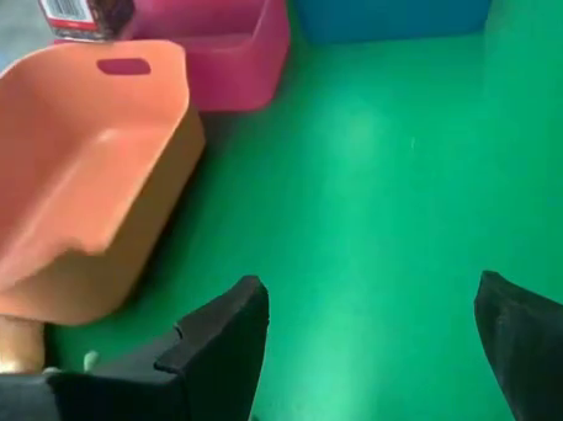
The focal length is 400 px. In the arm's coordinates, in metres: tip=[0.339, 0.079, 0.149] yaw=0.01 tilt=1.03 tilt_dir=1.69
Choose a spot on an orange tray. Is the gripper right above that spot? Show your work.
Orange tray: at (59, 185)
Where the gripper would land: (398, 412)
Error right in the picture ≈ -0.259 m
Error up in the picture ≈ 0.179 m
Picture right, in the arm's axes = (cos(yaw), sin(yaw)) = (cos(0.01), sin(0.01)) = (1.000, 0.010)
Picture up, in the arm's axes = (-sin(yaw), cos(yaw)) = (-0.010, 1.000)
Move = error right × picture right + error up × picture up = -0.259 × (1.000, 0.010) + 0.179 × (-0.010, 1.000) = (-0.261, 0.176) m
New position = tip + move = (0.339, 0.079) + (-0.261, 0.176) = (0.078, 0.255) m
Distance to move = √((-0.261)² + 0.176²) = 0.315 m
Lined up (within 0.02 m)? 0.315 ≥ 0.02, so no
